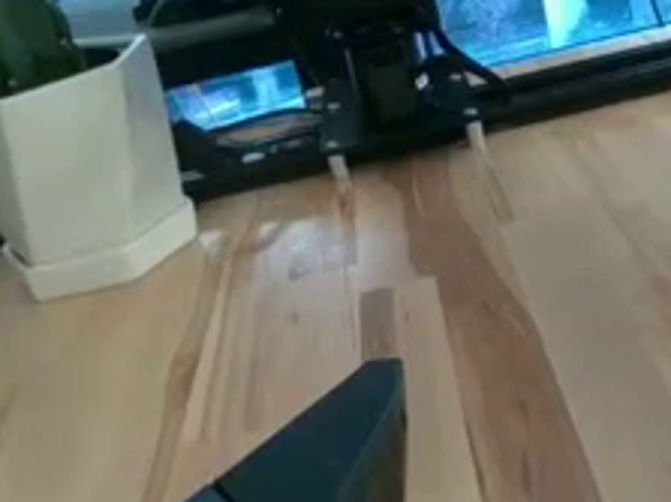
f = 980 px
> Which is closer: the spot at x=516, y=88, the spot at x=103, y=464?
spot at x=103, y=464
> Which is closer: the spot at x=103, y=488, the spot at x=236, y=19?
spot at x=103, y=488
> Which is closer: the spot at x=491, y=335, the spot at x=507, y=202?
spot at x=491, y=335
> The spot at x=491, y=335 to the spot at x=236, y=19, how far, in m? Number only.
0.721
